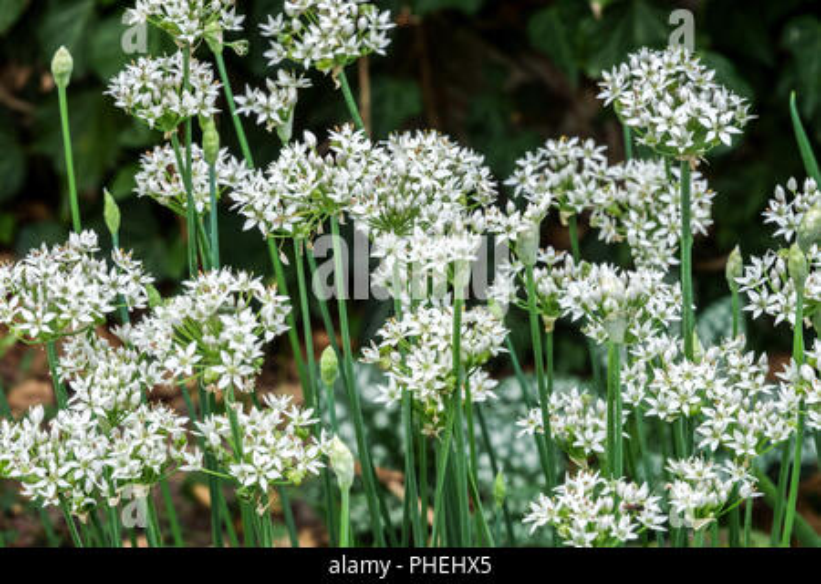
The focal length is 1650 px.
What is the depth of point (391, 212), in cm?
53.4
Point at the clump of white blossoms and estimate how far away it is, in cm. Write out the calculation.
Pixel: (710, 395)
Edge pixels: (633, 362), (792, 429)
Apparent size = √((792 - 633)² + (429 - 362)²) = 173 px
Actual size ≈ 5.5 cm
Distance = focal length · actual size / apparent size = 1650 · 5.5 / 173 = 52.5 cm
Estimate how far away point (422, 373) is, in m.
0.505
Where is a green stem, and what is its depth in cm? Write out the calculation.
Pixel: (353, 387)
Edge pixels: (331, 219), (378, 544)
Apparent size = √((378 - 331)² + (544 - 219)²) = 328 px
Actual size ≈ 11.4 cm
Distance = focal length · actual size / apparent size = 1650 · 11.4 / 328 = 57.3 cm
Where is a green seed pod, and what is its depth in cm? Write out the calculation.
Pixel: (342, 462)
Edge pixels: (334, 437), (347, 490)
Apparent size = √((347 - 334)² + (490 - 437)²) = 55 px
Actual size ≈ 1.6 cm
Distance = focal length · actual size / apparent size = 1650 · 1.6 / 55 = 48.0 cm
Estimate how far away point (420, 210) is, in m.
0.534
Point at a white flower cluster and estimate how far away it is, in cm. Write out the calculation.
Pixel: (214, 329)
Edge pixels: (137, 349), (289, 307)
Apparent size = √((289 - 137)² + (349 - 307)²) = 158 px
Actual size ≈ 4.7 cm
Distance = focal length · actual size / apparent size = 1650 · 4.7 / 158 = 49.1 cm
